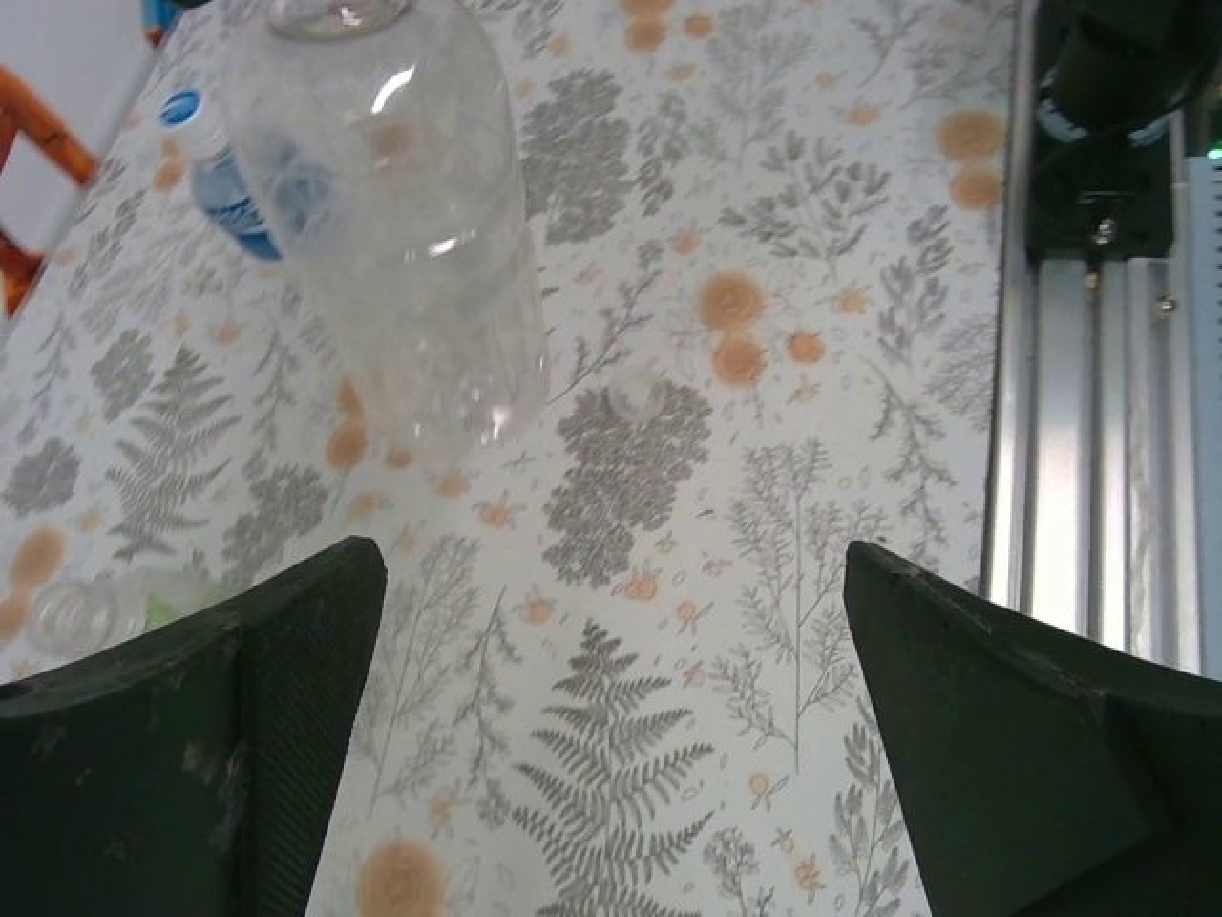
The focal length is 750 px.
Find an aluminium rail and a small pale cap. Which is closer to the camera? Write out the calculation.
Aluminium rail: pixel (1098, 421), depth ~ 37.7 cm
Small pale cap: pixel (636, 396), depth ~ 43.7 cm
Compare the depths: 37.7 < 43.7
Closer: aluminium rail
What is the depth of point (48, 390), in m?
0.552
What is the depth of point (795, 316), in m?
0.437
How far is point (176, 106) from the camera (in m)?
0.380
